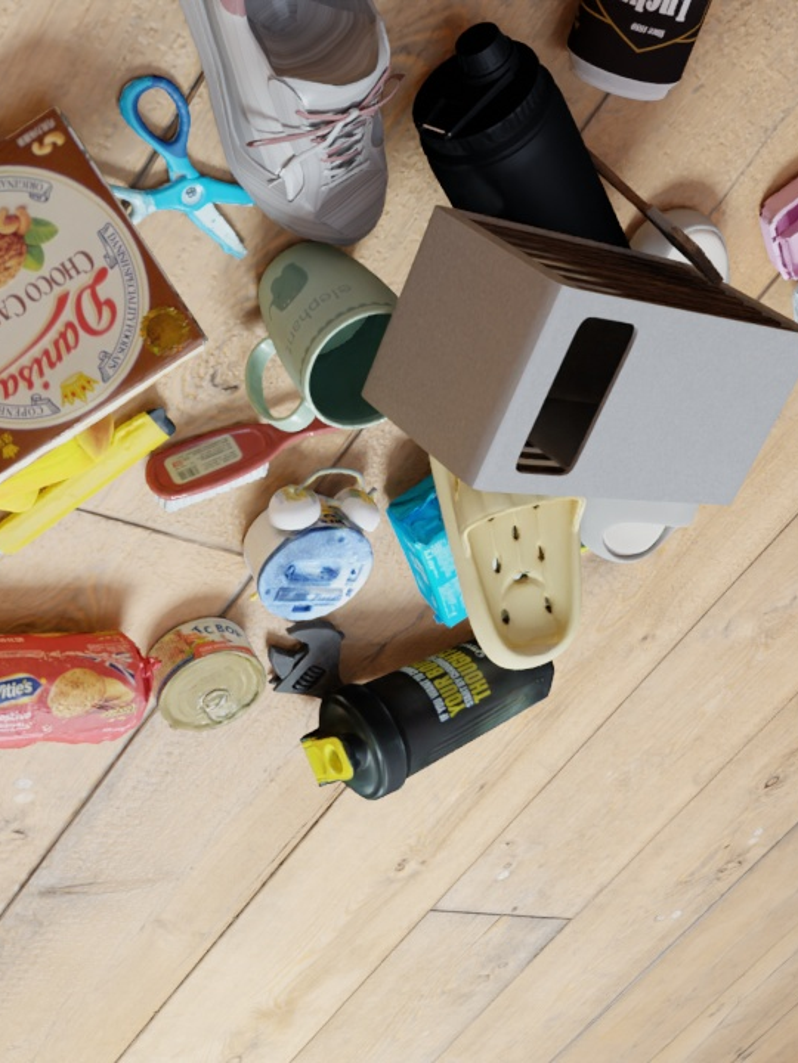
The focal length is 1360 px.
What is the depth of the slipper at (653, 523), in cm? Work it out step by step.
Edge pixels: (688, 207), (626, 564)
True size across the line of sight ≈ 25.9 cm
Apparent size = √((688 - 626)² + (564 - 207)²) = 362 px
Distance from the camera = focal length · true size / apparent size = 1360 · 25.9 / 362 = 97.3 cm
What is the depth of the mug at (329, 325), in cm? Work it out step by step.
Edge pixels: (301, 241), (301, 430)
True size across the line of sight ≈ 11.6 cm
Apparent size = 430 - 241 = 189 px
Distance from the camera = focal length · true size / apparent size = 1360 · 11.6 / 189 = 83.5 cm
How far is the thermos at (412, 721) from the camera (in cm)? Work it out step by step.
Edge pixels: (349, 788), (550, 663)
True size across the line of sight ≈ 19.7 cm
Apparent size = √((550 - 349)² + (788 - 663)²) = 237 px
Distance from the camera = focal length · true size / apparent size = 1360 · 19.7 / 237 = 113.0 cm
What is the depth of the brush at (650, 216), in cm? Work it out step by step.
Edge pixels: (589, 150), (725, 284)
True size across the line of sight ≈ 11.7 cm
Apparent size = √((725 - 589)² + (284 - 150)²) = 191 px
Distance from the camera = focal length · true size / apparent size = 1360 · 11.7 / 191 = 83.3 cm
